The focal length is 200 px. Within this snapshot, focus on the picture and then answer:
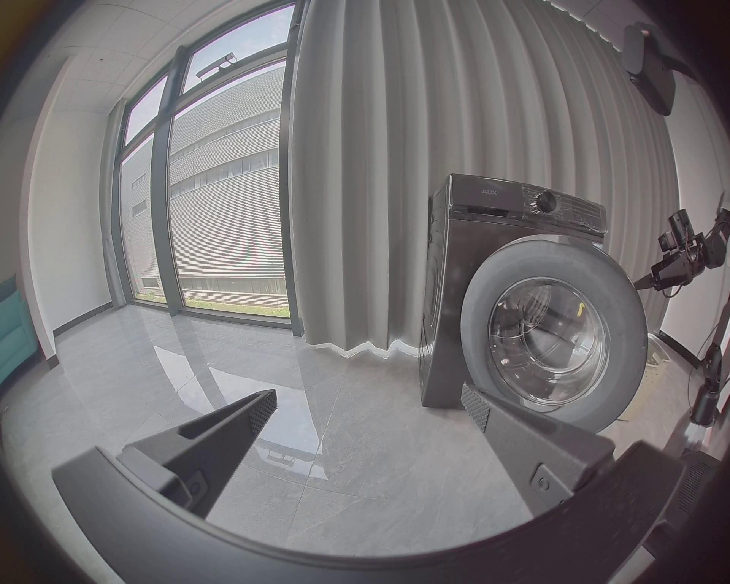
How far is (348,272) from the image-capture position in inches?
37.98

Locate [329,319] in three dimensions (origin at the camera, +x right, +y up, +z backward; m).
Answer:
(-0.195, -0.153, -1.112)

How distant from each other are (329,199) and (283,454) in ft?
3.484

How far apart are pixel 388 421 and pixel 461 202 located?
2.551ft

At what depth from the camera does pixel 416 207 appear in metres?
0.851

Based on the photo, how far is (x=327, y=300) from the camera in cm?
107.3

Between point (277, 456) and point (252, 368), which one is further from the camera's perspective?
point (252, 368)

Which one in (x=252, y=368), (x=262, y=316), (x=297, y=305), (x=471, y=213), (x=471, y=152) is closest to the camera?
(x=471, y=213)

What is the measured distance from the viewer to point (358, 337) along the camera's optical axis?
3.641ft

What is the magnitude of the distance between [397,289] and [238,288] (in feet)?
4.121

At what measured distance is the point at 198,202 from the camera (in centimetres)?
121.3

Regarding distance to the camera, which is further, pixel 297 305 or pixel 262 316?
pixel 262 316

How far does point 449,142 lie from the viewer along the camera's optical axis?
0.746 m

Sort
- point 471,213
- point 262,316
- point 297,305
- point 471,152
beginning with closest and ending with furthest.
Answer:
point 471,213, point 471,152, point 297,305, point 262,316

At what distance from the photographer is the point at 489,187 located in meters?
0.434

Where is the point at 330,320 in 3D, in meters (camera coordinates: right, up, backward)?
(-0.186, -0.162, -1.109)

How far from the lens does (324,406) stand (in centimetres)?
74.1

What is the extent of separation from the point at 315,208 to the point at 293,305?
23.21 inches

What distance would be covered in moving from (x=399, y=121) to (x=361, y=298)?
2.950 ft

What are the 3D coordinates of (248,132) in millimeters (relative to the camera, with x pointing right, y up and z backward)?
(-798, 1112, -1009)

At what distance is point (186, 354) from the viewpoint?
3.190 ft

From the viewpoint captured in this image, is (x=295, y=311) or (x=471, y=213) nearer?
(x=471, y=213)

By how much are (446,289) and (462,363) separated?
0.277m
